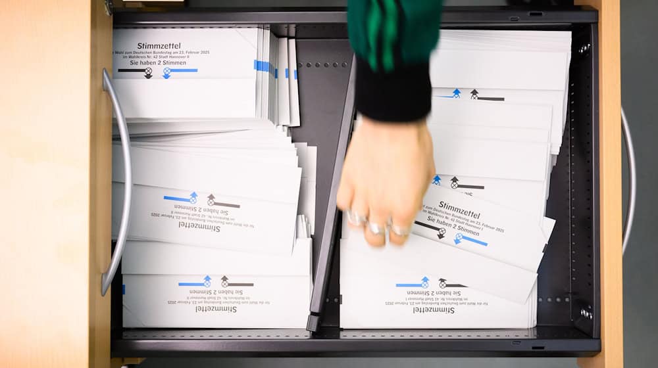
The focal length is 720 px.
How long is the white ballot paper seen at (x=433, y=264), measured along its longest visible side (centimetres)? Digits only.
20.7
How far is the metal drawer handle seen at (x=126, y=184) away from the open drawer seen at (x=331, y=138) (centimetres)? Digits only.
23.5
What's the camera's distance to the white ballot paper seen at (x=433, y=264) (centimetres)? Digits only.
75.8
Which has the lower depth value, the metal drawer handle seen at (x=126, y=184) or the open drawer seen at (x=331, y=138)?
metal drawer handle
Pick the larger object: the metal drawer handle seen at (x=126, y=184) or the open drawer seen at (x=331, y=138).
open drawer
